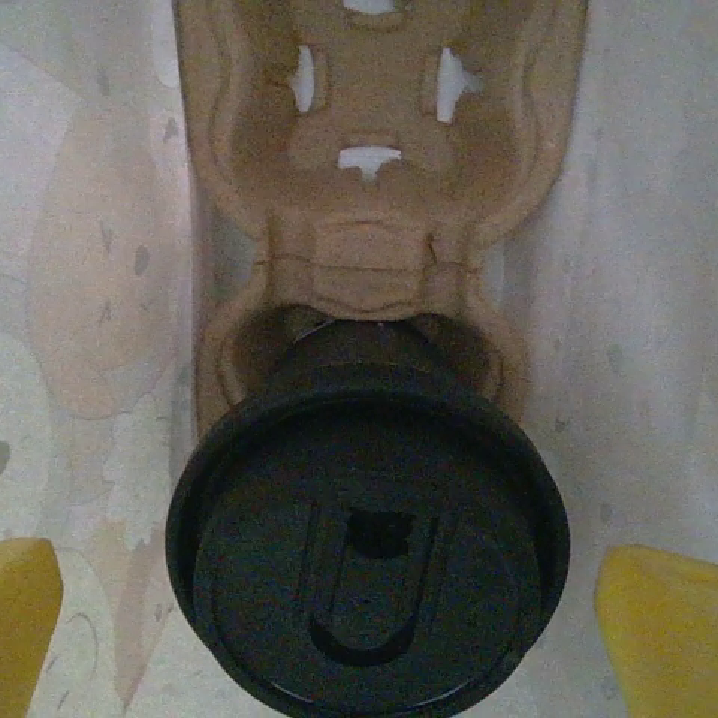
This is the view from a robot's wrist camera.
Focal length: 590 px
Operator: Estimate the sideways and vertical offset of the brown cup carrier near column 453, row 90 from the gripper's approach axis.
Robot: Right: 3.9 cm, up: 6.5 cm
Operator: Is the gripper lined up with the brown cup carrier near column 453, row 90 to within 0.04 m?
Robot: No
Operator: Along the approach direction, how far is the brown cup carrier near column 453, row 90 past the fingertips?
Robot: 13.4 cm
